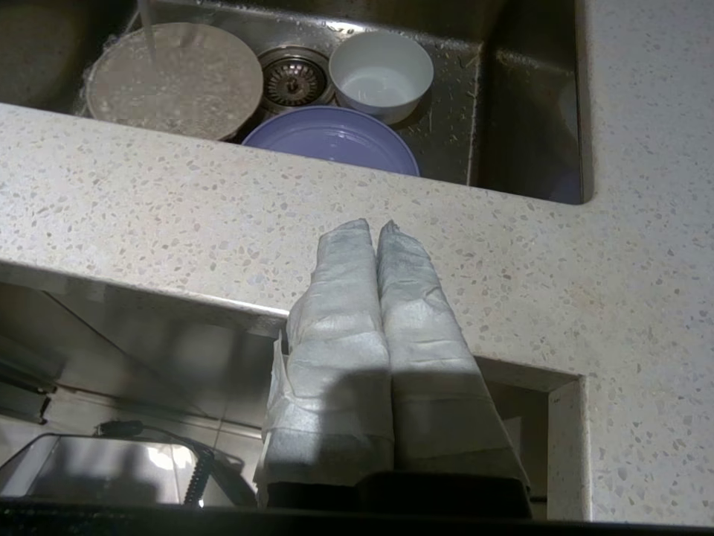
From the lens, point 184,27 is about 22.7 in away.
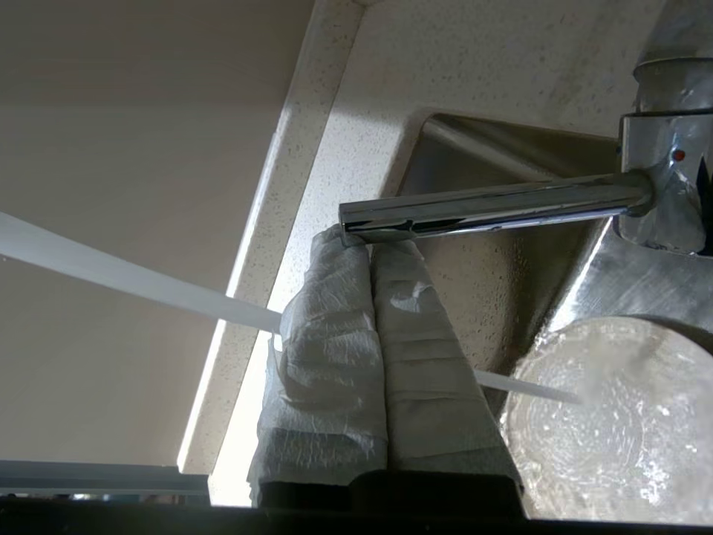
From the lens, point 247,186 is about 19.7 in away.
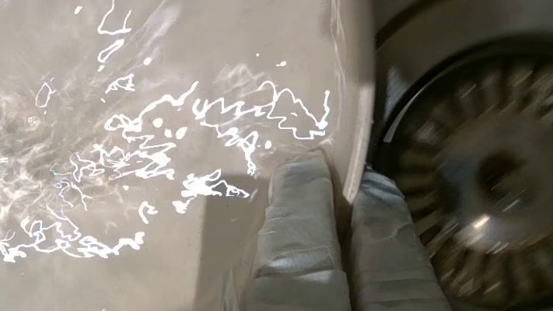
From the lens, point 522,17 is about 5.5 in away.
